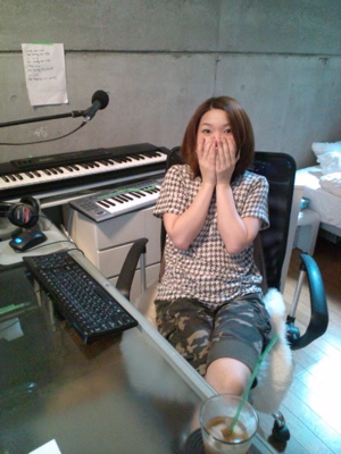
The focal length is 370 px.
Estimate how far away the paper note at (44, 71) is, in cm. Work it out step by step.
Opposite edges: (42, 43), (47, 105)
True span ≈ 30.6 cm
Span in pixels = √((47 - 42)² + (105 - 43)²) = 62 px
Distance = focal length × true span / span in pixels = 370 × 30.6 / 62 = 182.6 cm
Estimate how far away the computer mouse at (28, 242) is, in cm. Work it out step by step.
Opposite edges: (11, 247), (42, 232)
True span ≈ 12.0 cm
Span in pixels = √((42 - 11)² + (247 - 232)²) = 34 px
Distance = focal length × true span / span in pixels = 370 × 12.0 / 34 = 130.6 cm
